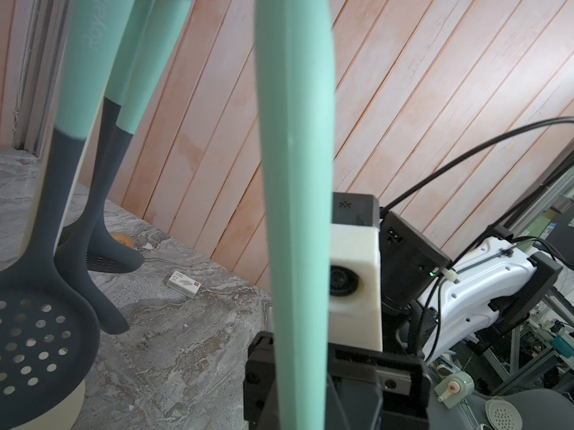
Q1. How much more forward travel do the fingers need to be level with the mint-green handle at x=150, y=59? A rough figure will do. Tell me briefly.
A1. Still 5 inches.

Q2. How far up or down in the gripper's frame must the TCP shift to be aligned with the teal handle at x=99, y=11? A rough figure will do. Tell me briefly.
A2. It's 5 inches up in the gripper's frame.

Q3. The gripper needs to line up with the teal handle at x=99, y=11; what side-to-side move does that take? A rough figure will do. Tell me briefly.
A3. It comes to 4 inches left.

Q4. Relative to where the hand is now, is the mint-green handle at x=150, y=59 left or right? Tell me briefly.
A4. I'd say left.

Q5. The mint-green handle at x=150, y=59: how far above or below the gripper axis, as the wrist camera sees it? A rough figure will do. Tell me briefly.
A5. It's 4 inches up.

